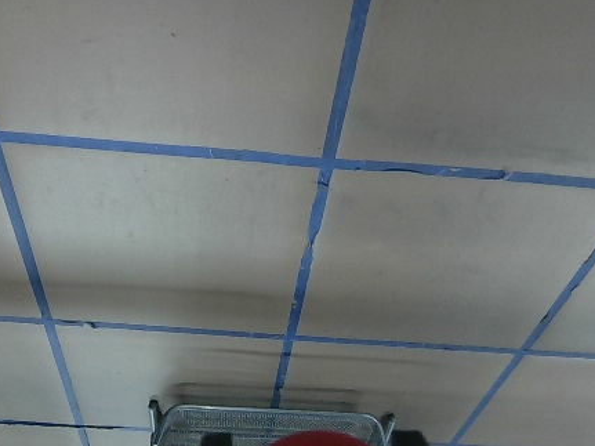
Q: depth of point (15, 402)
In centimeters, please. Just the number.
A: 74.0
Q: Is point (554, 25) more distant from the camera than 90 centimeters? Answer yes or no.
A: No.
Q: Not the pixel distance, the real one: how far is point (298, 90) from point (36, 162), in centimeters? Just the number.
A: 20.0
Q: How far back from the lens is point (298, 90), in centimeters? Just the number.
A: 41.9
Q: Is it the case that point (36, 162) is closer to the camera than point (548, 316)? Answer yes or no.
A: Yes.
